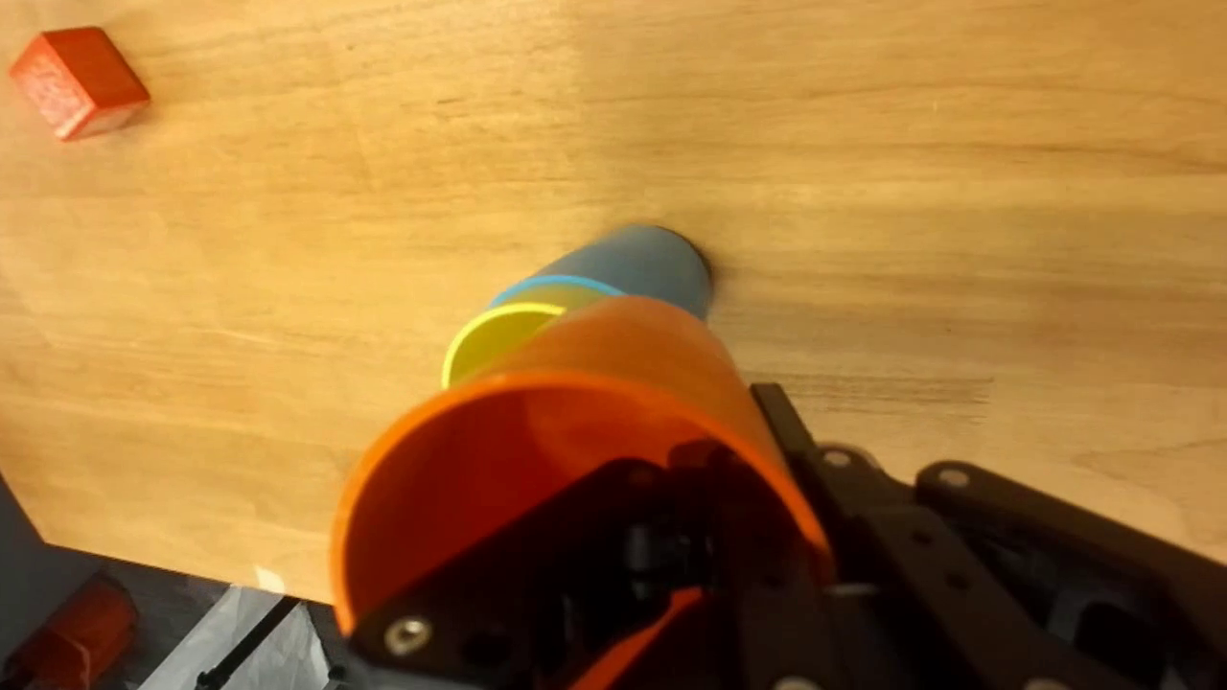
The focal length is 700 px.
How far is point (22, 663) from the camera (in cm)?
217.5
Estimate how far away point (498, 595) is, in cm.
9.2
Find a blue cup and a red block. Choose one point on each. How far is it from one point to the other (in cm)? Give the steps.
Blue cup: pixel (640, 262), depth ≈ 23.7 cm
Red block: pixel (70, 73), depth ≈ 31.0 cm
Offset across the image ≈ 26.5 cm
Depth offset = 31.0 - 23.7 = 7.3 cm
Straight-line distance = sqrt(offset across the image^2 + depth offset^2) = sqrt(26.5^2 + 7.3^2) = 27.5 cm
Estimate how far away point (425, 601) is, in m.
0.09
